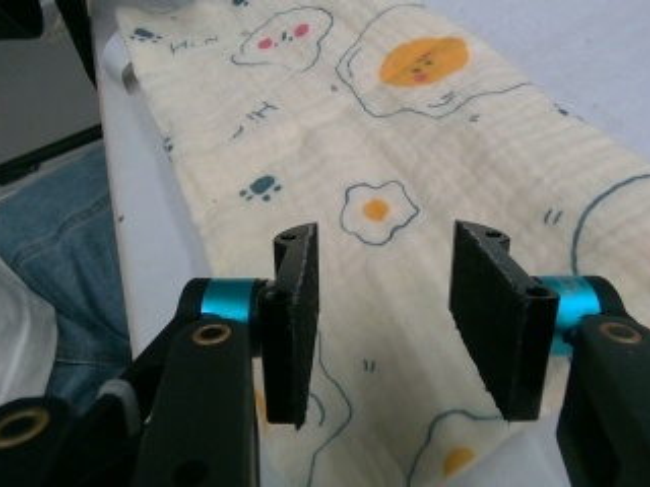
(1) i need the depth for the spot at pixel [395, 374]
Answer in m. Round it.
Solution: Around 0.12 meters
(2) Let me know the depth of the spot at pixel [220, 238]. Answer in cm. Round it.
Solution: Around 17 centimeters
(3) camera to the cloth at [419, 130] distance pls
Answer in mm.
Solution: Around 165 millimeters
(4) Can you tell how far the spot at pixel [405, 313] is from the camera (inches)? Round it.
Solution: Around 5 inches
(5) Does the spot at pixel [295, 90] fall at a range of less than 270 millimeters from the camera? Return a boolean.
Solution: True
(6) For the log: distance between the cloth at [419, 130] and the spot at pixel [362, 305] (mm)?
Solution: Around 71 millimeters
